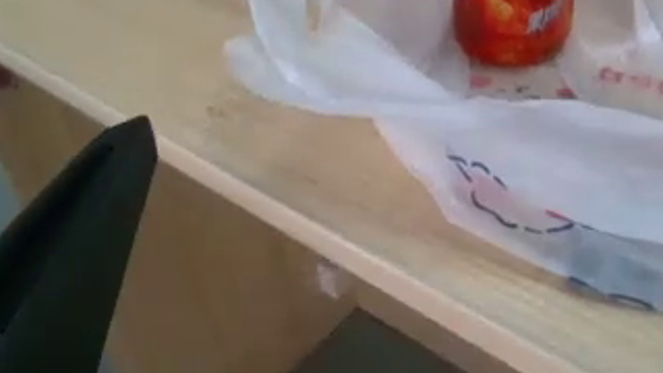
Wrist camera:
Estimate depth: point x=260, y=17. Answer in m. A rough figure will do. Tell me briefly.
The depth at point x=260, y=17 is 0.29 m.
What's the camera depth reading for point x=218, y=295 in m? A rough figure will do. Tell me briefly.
Along the camera's viewing axis, point x=218, y=295 is 1.08 m out.
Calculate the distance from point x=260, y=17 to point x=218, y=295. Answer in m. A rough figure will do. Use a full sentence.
A straight line from point x=260, y=17 to point x=218, y=295 would be 0.84 m long.
